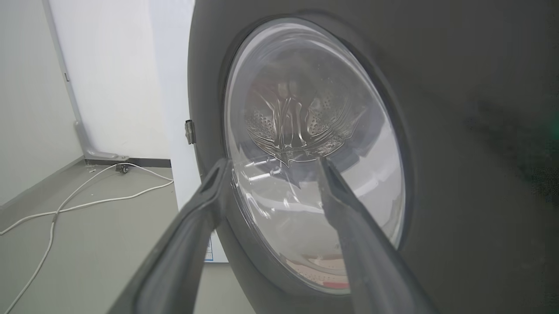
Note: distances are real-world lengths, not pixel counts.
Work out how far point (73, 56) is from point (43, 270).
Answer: 0.826 meters
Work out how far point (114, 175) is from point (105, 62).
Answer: 0.527 meters
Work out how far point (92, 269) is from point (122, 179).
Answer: 0.504 meters
